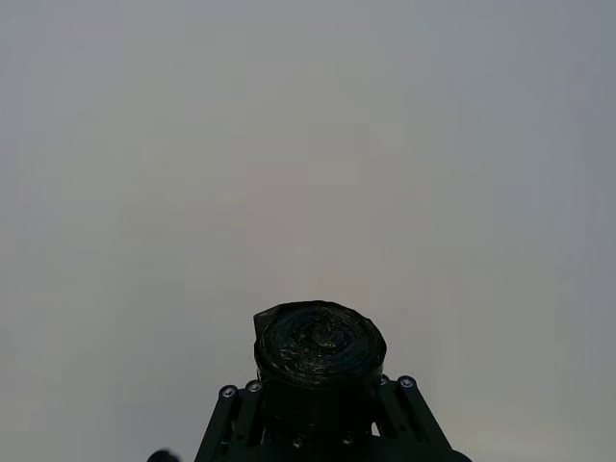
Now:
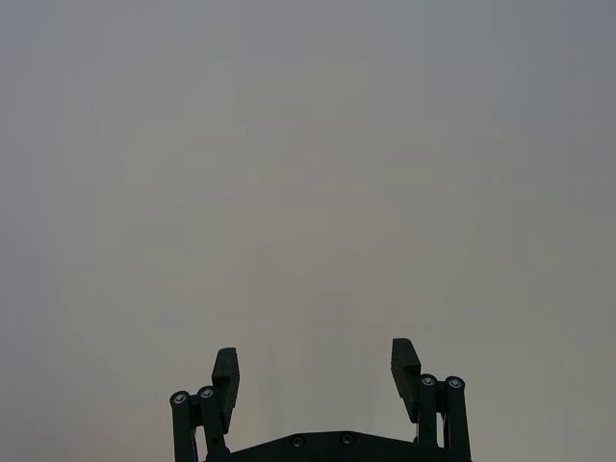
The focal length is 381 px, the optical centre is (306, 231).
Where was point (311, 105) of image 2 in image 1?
[506, 143]
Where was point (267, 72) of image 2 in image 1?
[468, 114]
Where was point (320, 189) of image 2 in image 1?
[506, 216]
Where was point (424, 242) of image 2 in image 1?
[608, 271]
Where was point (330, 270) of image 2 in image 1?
[507, 289]
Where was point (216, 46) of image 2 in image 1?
[425, 93]
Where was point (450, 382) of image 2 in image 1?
on the gripper
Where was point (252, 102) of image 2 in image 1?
[452, 139]
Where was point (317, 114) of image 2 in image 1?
[511, 150]
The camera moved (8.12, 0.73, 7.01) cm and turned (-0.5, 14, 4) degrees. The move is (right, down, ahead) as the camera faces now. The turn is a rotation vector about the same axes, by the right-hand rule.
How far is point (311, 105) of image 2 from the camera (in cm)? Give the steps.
In image 1: (506, 143)
Lens distortion: small
With the camera's turn undone = (506, 143) rotated by (0.5, -14, -4) degrees = (393, 138)
Parallax in x = 393 - 311 = 82 px
Pixels from centre = 393 - 306 = 87 px
Depth = (focal length × move right - pixels from centre × move ahead) / parallax = (381 × 8.12 - 87 × 7.01) / 82 = (3093.72 - 609.87) / 82 = 2483.85 / 82 = 30.3 cm
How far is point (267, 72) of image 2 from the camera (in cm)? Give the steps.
In image 1: (468, 114)
Lens distortion: small
With the camera's turn undone = (468, 114) rotated by (0.5, -14, -4) degrees = (359, 111)
Parallax in x = 359 - 267 = 92 px
Pixels from centre = 359 - 306 = 53 px
Depth = (focal length × move right - pixels from centre × move ahead) / parallax = (381 × 8.12 - 53 × 7.01) / 92 = (3093.72 - 371.53) / 92 = 2722.19 / 92 = 29.6 cm
